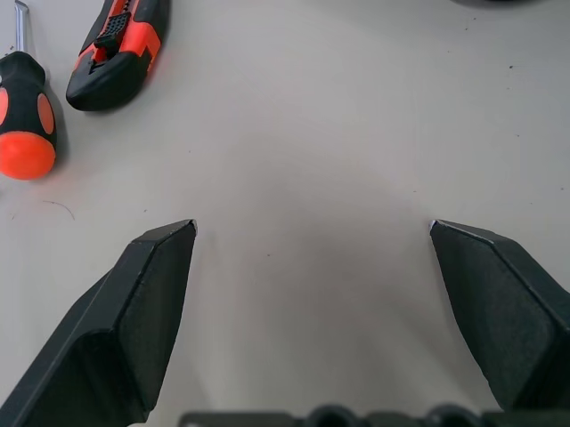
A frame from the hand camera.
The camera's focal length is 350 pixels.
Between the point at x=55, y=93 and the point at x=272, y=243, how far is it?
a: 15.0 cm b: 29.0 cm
a
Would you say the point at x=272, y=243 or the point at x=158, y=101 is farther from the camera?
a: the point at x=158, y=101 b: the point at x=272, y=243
a
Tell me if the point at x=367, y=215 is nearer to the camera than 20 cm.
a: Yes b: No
a
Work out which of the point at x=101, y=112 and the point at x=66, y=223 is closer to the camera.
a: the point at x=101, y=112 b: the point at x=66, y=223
b
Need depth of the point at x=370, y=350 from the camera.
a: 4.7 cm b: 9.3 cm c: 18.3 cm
b
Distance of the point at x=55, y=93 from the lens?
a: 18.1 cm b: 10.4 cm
a
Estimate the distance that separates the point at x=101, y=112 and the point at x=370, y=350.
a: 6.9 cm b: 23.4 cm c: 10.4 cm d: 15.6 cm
d
